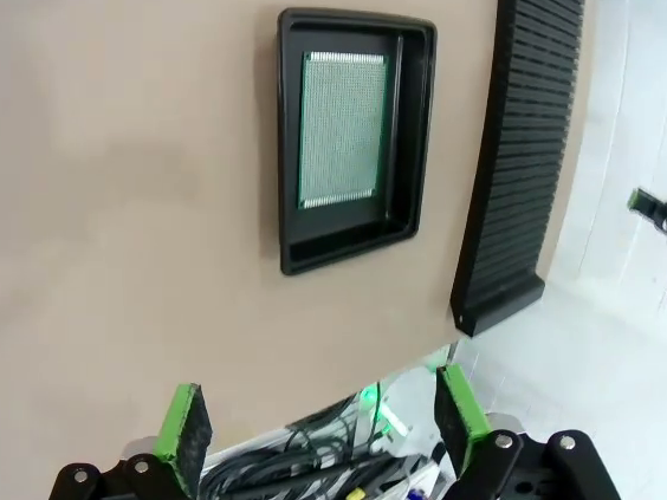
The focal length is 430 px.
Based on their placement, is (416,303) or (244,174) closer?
(244,174)

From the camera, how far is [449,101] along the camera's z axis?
0.383 meters

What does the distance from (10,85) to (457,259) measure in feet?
1.530

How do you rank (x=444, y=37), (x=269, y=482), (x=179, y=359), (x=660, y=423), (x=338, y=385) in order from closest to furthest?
(x=179, y=359), (x=444, y=37), (x=338, y=385), (x=269, y=482), (x=660, y=423)

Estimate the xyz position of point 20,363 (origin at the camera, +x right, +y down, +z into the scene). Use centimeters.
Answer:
(-22.2, 8.0, 23.8)

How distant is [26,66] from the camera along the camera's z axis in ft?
0.588

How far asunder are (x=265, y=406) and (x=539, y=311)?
158.1cm

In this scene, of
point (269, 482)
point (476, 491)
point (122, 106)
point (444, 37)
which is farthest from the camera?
point (269, 482)

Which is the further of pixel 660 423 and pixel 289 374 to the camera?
pixel 660 423

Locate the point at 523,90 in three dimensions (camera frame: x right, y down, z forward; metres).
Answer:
(0.205, -0.173, 0.409)

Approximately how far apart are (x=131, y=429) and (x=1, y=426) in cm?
11.6

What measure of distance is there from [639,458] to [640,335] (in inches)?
21.68

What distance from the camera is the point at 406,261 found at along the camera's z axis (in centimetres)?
43.9

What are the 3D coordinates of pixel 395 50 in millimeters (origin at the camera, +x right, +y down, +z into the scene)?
(51, -163, 320)

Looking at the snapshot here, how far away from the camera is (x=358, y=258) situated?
39.5 cm

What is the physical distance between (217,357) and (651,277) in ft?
5.080

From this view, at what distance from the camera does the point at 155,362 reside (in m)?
0.308

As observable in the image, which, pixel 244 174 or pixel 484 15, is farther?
pixel 484 15

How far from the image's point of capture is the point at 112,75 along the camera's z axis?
0.213 meters

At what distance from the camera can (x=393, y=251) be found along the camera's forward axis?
0.419m

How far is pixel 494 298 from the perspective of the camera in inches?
21.05

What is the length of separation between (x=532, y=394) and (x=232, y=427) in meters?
1.755

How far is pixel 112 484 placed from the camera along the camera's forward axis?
0.290 feet
